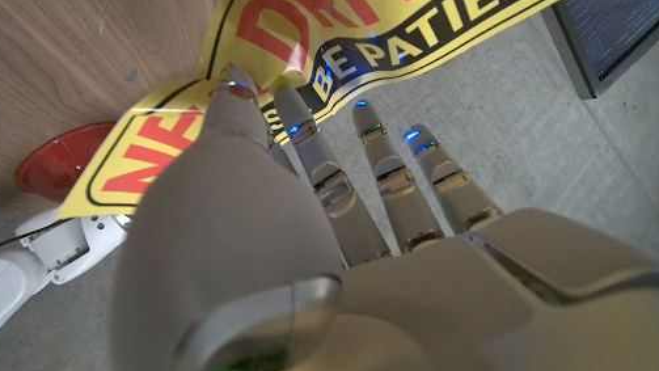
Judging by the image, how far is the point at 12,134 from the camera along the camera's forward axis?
32.3cm

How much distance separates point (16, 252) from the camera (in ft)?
1.085

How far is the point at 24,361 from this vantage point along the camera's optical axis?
699 millimetres

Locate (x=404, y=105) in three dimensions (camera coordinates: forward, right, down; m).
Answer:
(1.103, 0.277, -0.275)

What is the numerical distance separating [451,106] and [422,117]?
0.454 ft

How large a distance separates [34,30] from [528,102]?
5.003 ft

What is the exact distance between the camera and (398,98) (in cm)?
110.2

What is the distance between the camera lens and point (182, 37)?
15.54 inches

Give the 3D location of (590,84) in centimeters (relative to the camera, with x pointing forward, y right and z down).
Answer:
(47.8, 41.1, -14.6)

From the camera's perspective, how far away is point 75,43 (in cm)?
29.0

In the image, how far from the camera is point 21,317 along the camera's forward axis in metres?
0.709

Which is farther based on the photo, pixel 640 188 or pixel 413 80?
pixel 640 188

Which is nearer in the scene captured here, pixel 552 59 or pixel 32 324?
pixel 32 324

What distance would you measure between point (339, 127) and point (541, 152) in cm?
88.6

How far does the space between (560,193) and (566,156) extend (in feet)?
0.523

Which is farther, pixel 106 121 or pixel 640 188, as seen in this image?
pixel 640 188

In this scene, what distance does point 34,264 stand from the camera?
1.125 ft

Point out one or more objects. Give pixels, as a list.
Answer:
- sticker (421, 13)
